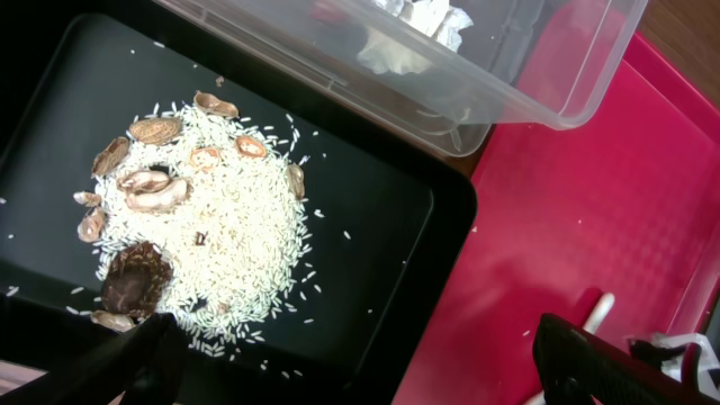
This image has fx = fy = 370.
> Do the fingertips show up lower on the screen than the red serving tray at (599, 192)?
yes
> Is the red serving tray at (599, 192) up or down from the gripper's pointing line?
down
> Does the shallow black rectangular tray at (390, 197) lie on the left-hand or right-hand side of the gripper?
right
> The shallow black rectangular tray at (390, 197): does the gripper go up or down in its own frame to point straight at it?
down
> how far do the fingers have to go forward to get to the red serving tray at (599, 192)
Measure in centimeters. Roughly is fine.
~22 centimeters
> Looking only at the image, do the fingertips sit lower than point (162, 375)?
no
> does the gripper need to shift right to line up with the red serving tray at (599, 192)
yes
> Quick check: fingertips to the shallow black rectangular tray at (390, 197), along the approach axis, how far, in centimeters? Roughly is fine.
~16 centimeters
